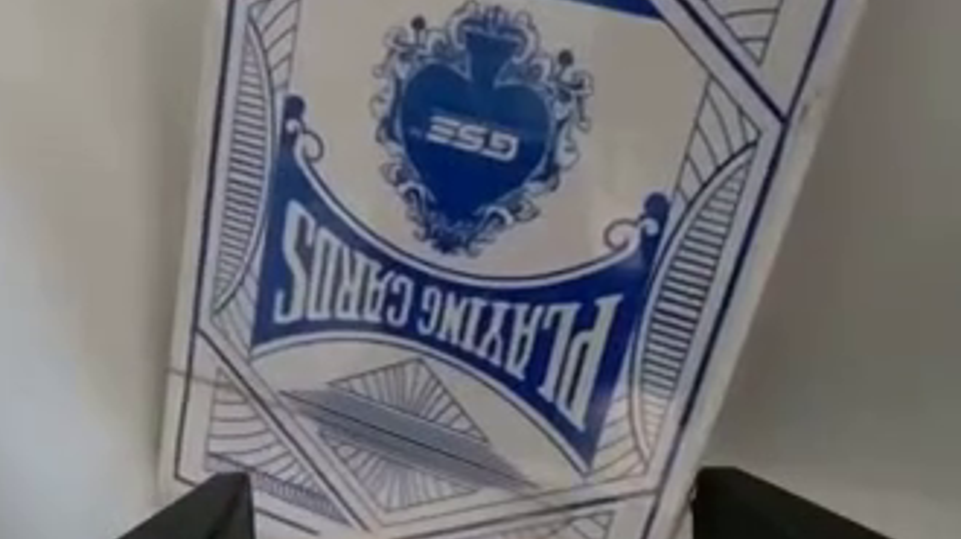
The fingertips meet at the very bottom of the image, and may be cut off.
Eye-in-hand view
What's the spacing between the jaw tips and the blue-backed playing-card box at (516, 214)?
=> My estimate: 35 mm.
